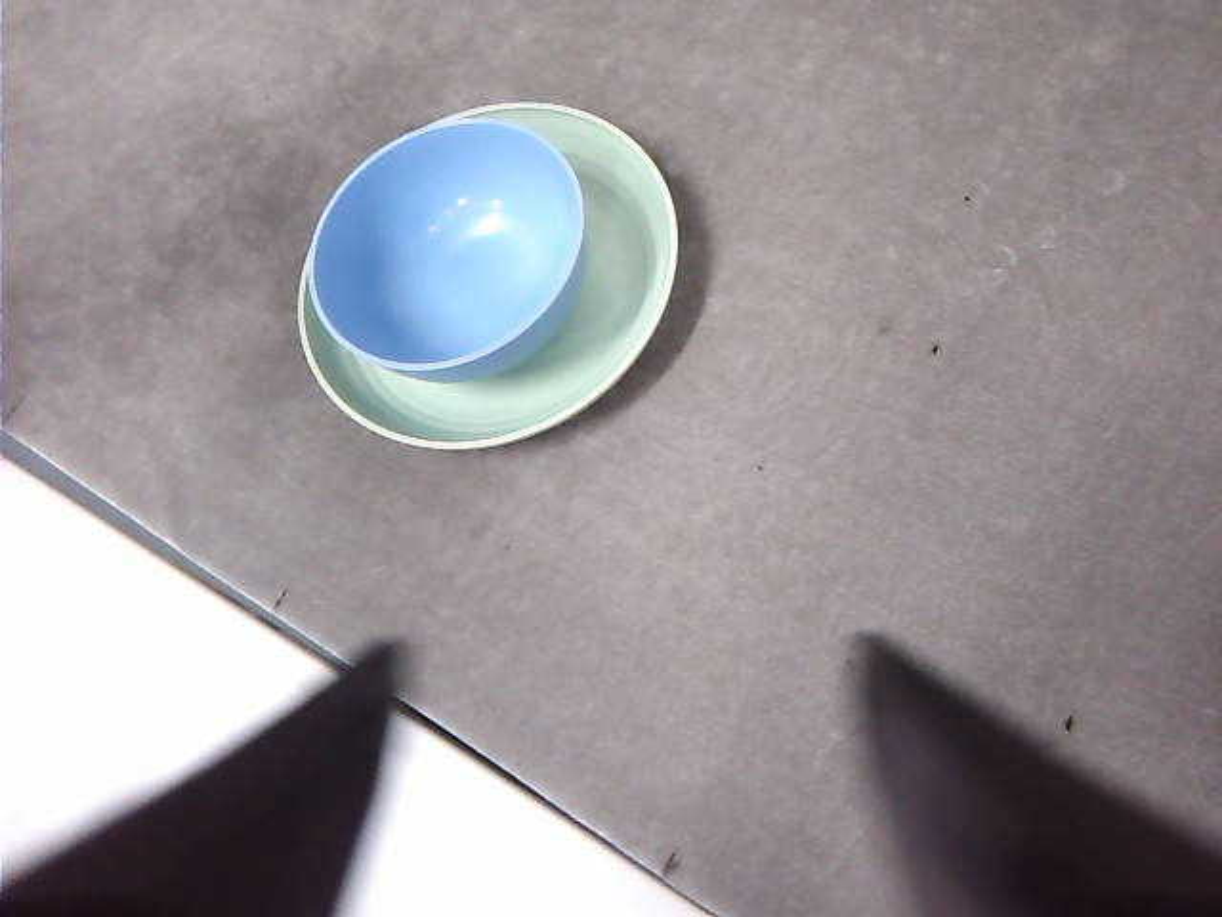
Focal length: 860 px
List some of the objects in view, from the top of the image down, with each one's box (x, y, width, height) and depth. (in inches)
light green plate: [298, 103, 380, 346], 17.4 in
blue bowl: [309, 120, 275, 262], 17.8 in

